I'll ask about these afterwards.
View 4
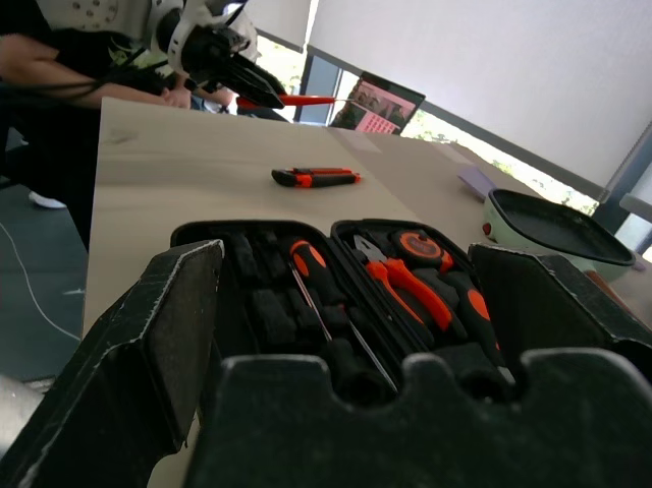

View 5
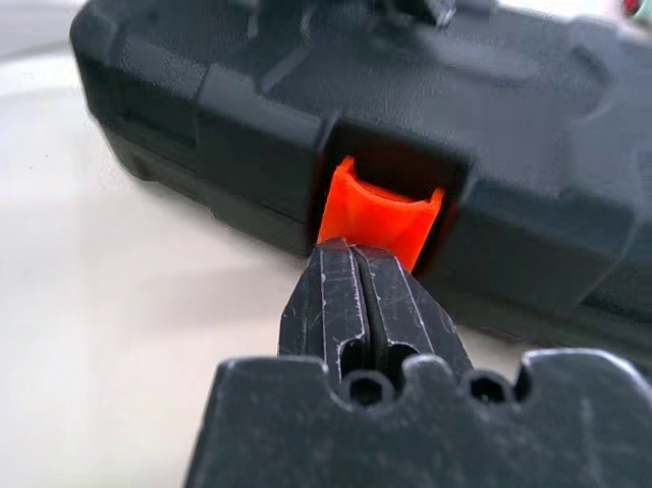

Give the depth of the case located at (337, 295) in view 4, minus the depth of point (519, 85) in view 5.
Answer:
195mm
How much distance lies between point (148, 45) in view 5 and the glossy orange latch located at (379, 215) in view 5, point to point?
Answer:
82mm
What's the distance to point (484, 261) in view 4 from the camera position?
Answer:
97mm
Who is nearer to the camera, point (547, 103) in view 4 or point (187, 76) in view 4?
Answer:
point (187, 76) in view 4
